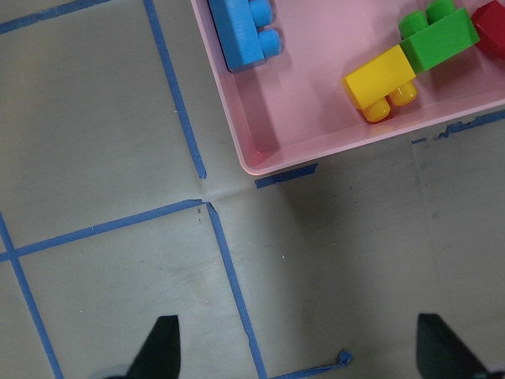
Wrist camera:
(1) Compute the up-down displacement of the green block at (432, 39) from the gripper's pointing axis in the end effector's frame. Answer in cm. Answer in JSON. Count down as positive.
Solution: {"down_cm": -17.0}
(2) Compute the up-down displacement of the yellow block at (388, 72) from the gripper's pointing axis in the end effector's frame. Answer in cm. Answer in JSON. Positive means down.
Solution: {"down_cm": -13.8}
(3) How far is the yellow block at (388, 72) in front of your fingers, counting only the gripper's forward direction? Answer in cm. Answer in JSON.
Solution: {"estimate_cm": 25.2}
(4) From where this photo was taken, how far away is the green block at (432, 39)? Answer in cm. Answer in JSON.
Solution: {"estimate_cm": 39.0}
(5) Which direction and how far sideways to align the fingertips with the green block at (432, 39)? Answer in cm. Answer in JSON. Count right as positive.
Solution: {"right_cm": 14.9}
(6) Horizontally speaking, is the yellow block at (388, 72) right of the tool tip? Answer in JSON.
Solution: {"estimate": true}
